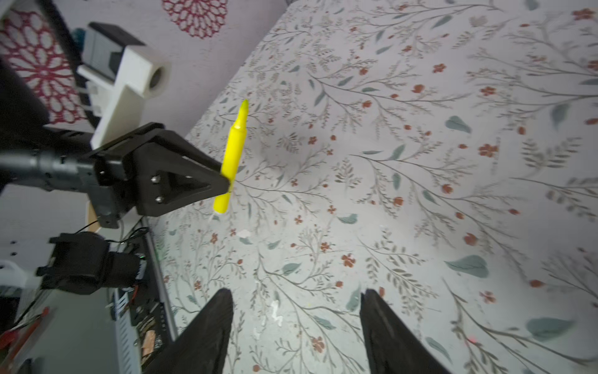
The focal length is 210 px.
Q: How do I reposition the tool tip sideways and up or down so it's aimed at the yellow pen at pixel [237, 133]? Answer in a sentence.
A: Along its own axes, the gripper should go toward the yellow pen at pixel [237, 133] by 0.052m left and 0.043m up.
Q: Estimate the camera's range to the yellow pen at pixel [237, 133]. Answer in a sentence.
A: In this image, the depth of the yellow pen at pixel [237, 133] is roughly 0.180m.
